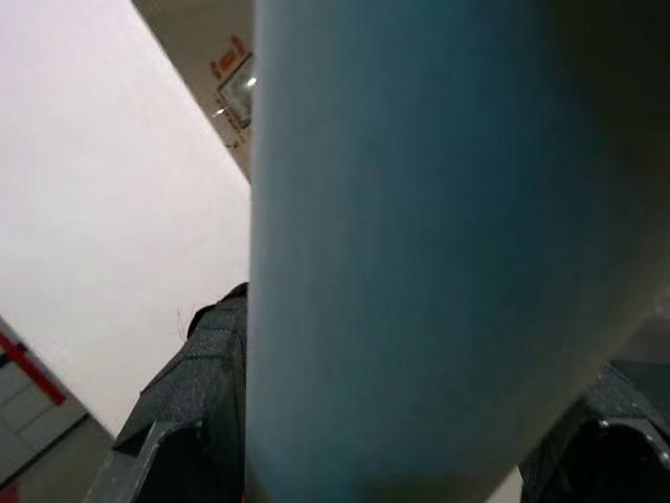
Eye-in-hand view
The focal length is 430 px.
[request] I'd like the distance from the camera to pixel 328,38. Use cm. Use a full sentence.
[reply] The camera is separated from pixel 328,38 by 4.9 centimetres.
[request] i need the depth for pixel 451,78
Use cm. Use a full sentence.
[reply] Looking through the camera, pixel 451,78 is about 4.4 centimetres away.
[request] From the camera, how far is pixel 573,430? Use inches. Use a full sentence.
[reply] Relative to the camera, pixel 573,430 sits at a depth of 2.4 inches.
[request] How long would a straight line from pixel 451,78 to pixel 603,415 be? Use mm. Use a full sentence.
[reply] The real-world distance between pixel 451,78 and pixel 603,415 is approximately 52 millimetres.
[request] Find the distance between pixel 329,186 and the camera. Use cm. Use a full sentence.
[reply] Pixel 329,186 lies at roughly 5.1 centimetres from the camera.
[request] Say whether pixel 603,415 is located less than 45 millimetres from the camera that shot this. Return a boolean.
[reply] False
